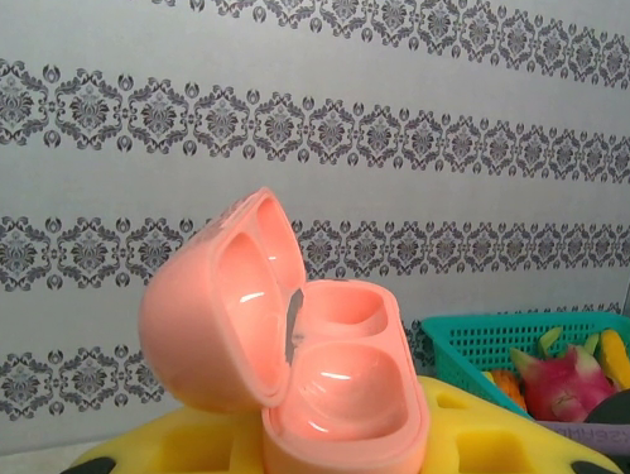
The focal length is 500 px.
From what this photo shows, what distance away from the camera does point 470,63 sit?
1.926 ft

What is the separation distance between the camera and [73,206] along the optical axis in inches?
18.52

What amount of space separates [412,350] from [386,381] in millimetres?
618

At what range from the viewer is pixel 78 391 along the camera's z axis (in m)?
0.515

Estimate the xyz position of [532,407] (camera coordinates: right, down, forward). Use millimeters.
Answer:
(255, 200, 572)

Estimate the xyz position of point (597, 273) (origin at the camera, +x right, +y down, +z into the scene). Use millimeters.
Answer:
(450, 58, 768)

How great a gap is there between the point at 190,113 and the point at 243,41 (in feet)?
0.289

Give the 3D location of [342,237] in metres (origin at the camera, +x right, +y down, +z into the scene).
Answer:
(0.033, 0.000, 0.583)

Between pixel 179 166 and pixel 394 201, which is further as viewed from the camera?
pixel 394 201

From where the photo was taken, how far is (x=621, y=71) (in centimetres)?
67.7

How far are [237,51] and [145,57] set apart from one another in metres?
0.087

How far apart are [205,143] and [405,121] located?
232 mm

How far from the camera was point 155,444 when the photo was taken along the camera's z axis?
0.225 feet

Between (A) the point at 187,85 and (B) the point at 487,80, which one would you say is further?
(B) the point at 487,80

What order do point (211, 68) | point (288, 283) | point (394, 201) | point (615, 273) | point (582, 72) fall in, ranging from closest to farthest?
point (288, 283) → point (211, 68) → point (394, 201) → point (582, 72) → point (615, 273)

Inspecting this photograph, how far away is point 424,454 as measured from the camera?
2.49 inches

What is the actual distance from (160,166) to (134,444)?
1.477ft

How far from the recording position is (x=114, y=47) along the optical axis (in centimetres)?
44.8

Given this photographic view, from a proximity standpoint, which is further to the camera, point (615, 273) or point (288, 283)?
point (615, 273)

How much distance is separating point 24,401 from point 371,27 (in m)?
0.521

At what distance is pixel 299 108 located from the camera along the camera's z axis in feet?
1.723

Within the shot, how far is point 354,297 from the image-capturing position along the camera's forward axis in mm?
104

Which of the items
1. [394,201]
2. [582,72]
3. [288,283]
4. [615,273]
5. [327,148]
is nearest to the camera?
[288,283]
